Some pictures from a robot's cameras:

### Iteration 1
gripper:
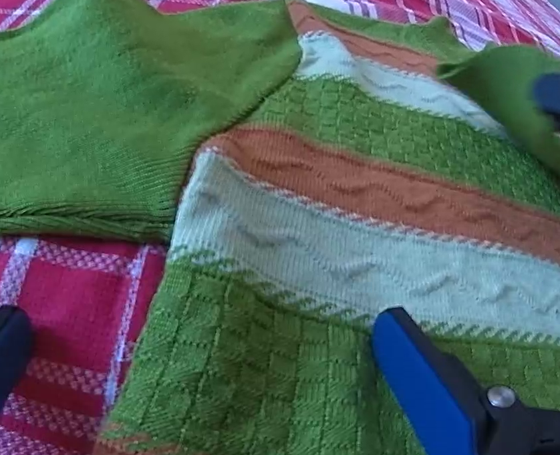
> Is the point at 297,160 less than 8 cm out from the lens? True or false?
False

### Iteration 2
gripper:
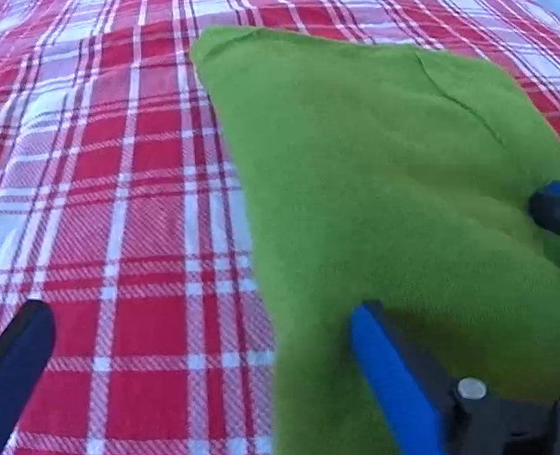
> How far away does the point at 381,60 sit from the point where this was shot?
25.9 cm
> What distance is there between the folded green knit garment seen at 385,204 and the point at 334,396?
7.1 cm
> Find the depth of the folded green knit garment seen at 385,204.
15.0 cm

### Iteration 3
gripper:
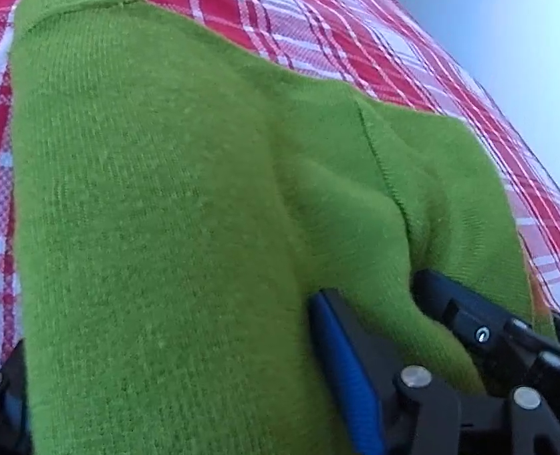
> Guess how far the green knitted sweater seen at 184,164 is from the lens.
9.7 cm
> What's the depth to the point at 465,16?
140.4 cm
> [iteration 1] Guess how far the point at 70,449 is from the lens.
8.0 cm

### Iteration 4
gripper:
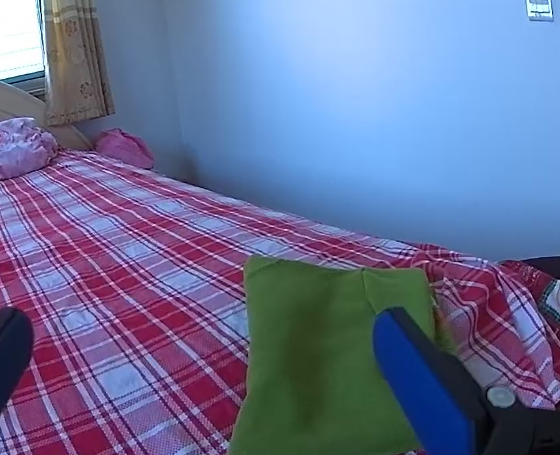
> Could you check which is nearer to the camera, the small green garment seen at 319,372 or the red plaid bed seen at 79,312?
The small green garment
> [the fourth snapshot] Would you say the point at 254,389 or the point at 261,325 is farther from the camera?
The point at 261,325
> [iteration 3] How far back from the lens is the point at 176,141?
10.0 cm
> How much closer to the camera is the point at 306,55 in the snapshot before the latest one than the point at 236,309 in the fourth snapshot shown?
22.5 cm
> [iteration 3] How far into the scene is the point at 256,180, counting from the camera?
11.6 cm
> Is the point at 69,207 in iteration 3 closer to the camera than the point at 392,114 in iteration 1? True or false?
True
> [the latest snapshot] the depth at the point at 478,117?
119.9 cm
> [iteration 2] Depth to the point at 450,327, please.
12.9 cm
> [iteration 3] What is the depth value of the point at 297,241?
12.8 cm
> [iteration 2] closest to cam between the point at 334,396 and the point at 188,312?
The point at 334,396
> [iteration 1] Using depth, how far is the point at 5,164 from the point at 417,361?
13.7 cm
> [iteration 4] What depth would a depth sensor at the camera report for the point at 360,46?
140.6 cm
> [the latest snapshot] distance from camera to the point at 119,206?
92.2 cm
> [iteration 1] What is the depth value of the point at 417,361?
9.1 cm
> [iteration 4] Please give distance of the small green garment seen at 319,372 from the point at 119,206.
73.5 cm
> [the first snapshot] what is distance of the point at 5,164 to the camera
11.4 cm
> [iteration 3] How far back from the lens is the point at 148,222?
8.5 cm
